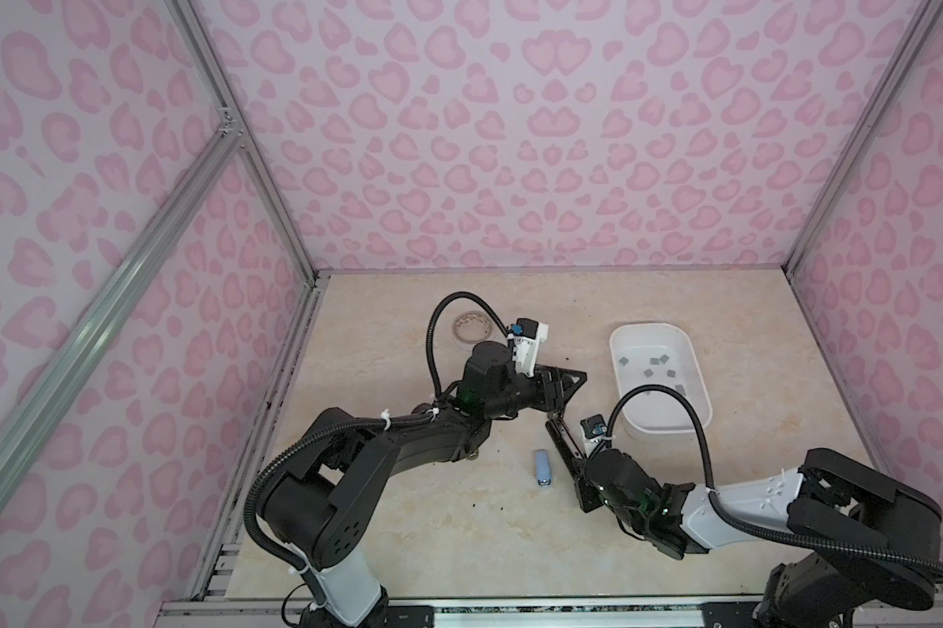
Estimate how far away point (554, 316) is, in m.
1.143
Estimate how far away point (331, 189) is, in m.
1.088
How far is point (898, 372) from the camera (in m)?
0.945
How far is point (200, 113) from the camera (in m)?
0.877
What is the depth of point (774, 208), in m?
1.141
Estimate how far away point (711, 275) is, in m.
1.218
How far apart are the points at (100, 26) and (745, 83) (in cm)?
100.3
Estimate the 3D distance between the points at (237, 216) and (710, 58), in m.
0.934
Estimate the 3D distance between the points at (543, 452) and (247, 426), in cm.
60.2
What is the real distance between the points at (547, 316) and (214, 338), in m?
0.659
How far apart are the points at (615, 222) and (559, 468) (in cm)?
57.5
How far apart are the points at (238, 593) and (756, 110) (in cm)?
123.2
